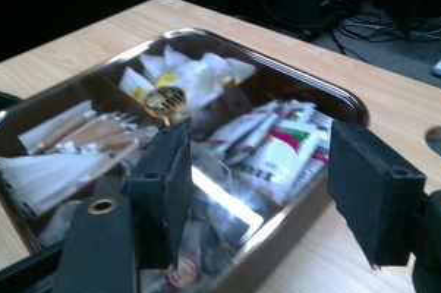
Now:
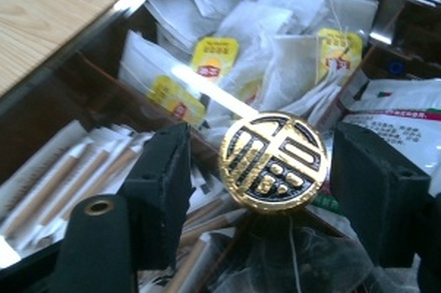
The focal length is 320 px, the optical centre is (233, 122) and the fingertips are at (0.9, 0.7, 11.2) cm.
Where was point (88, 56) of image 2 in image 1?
[104, 74]
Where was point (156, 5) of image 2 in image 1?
[145, 58]
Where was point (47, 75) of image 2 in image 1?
[80, 80]
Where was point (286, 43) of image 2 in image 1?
[200, 77]
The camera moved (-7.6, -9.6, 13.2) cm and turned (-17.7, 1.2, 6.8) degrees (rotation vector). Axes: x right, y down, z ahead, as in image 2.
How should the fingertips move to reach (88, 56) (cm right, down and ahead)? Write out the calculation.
Same point in image 1: (104, 74)
Lens distortion: small
With the camera's turn undone = (104, 74) rotated by (17.7, -1.2, -6.8) degrees = (72, -18)
Disparity in y = -18 − 56 = -74 px
Pixels from centre = -18 − 122 = -140 px
Depth = (focal length × move down − pixels from centre × move ahead) / disparity = (320 × (-9.6) − (-140) × 13.2) / (-74) = (-3072 − (-1848)) / (-74) = -1224 / (-74) = 16.5 cm
Right of the camera = (x − centre x) × depth / focal length = (88 − 233) × 16.5 / 320 = -7.5 cm
Down from the camera = (y − centre y) × depth / focal length = (56 − 122) × 16.5 / 320 = -3.4 cm
Offset = (right, down, depth) − fingertips = (-7.5, -3.4, 16.5) − (0.9, 0.7, 11.2) = (-8.4, -4.1, 5.3) cm
Would closing now pinch that exact spot? no
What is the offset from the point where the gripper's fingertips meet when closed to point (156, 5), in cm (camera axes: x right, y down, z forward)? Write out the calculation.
Same point in image 1: (145, 58)
Lens distortion: small
With the camera's turn undone = (145, 58) rotated by (17.7, -1.2, -6.8) degrees = (113, -43)
Disparity in y = -43 − 5 = -48 px
Pixels from centre = -43 − 122 = -165 px
Depth = (focal length × move down − pixels from centre × move ahead) / disparity = (320 × (-9.6) − (-165) × 13.2) / (-48) = (-3072 − (-2178)) / (-48) = -894 / (-48) = 18.6 cm
Right of the camera = (x − centre x) × depth / focal length = (156 − 233) × 18.6 / 320 = -4.5 cm
Down from the camera = (y − centre y) × depth / focal length = (5 − 122) × 18.6 / 320 = -6.8 cm
Offset = (right, down, depth) − fingertips = (-4.5, -6.8, 18.6) − (0.9, 0.7, 11.2) = (-5.4, -7.5, 7.4) cm
Would closing now pinch that exact spot? no
